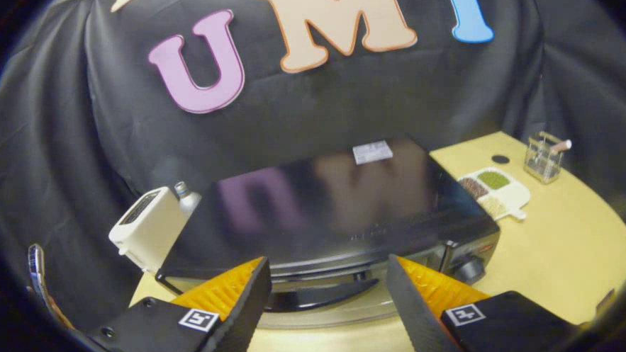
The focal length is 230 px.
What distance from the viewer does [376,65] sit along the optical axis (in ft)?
1.685

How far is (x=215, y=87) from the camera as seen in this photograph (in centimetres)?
55.6

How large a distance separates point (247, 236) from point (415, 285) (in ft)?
0.560

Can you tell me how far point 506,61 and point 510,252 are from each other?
0.667 meters

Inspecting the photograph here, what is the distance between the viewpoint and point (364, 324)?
0.252 meters

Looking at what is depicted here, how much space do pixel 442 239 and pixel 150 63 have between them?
0.824 meters

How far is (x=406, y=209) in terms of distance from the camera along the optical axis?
0.636 feet

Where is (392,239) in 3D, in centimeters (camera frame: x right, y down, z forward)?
(6.1, 5.7, 16.9)

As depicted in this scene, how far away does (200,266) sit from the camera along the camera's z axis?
19.3 centimetres

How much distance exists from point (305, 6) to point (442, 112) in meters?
0.508

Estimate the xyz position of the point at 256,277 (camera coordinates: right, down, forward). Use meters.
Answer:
(-0.032, 0.066, 0.117)

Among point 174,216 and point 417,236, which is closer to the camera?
point 417,236

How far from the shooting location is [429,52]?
48.0cm

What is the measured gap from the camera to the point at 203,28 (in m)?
0.446

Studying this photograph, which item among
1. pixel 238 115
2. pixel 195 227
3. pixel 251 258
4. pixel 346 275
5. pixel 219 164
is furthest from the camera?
pixel 219 164

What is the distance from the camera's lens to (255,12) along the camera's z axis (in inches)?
16.81

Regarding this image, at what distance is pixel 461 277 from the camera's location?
162 millimetres

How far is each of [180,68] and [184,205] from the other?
1.455 feet

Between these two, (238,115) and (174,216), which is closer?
(174,216)

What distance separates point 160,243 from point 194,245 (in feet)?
1.080

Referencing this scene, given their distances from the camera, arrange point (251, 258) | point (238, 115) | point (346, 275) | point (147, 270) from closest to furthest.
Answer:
point (346, 275) → point (251, 258) → point (147, 270) → point (238, 115)

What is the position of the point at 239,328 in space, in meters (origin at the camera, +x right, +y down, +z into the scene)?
(-0.033, 0.075, 0.075)

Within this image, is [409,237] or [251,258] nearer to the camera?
[409,237]
